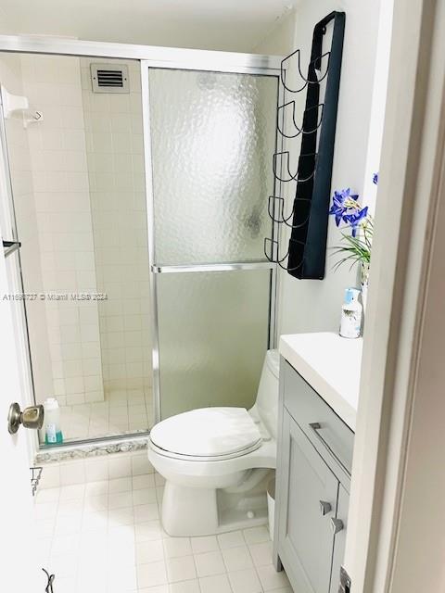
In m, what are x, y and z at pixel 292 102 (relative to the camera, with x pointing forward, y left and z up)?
(2.04, -0.32, 0.89)

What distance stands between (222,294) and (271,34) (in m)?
1.35

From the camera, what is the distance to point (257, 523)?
1993 mm

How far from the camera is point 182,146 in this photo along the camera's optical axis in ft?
6.71

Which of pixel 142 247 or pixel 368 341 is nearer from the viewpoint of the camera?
pixel 368 341

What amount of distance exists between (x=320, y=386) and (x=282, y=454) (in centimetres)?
47

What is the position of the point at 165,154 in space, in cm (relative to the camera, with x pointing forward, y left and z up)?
(204, 26, 65)

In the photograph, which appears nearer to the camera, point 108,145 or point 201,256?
point 201,256

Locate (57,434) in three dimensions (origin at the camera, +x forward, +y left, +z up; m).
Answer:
(2.32, 0.86, -0.72)

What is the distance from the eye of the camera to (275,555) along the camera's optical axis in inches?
67.0

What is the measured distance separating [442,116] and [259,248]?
189 cm

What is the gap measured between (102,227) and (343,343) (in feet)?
6.10

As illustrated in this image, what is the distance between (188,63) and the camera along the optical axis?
6.41ft

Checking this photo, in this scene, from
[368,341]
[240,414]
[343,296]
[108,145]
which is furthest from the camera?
[108,145]

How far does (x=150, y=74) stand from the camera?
1.94m

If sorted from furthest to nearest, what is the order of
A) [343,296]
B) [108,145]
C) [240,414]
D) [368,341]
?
1. [108,145]
2. [240,414]
3. [343,296]
4. [368,341]

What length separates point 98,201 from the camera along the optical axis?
2746 mm

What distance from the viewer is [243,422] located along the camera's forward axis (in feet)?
6.55

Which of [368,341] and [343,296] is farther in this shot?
[343,296]

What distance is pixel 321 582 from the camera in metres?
1.28

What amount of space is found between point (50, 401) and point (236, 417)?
1002mm

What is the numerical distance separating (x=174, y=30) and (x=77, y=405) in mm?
2264

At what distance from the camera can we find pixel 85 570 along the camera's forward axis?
5.72 ft
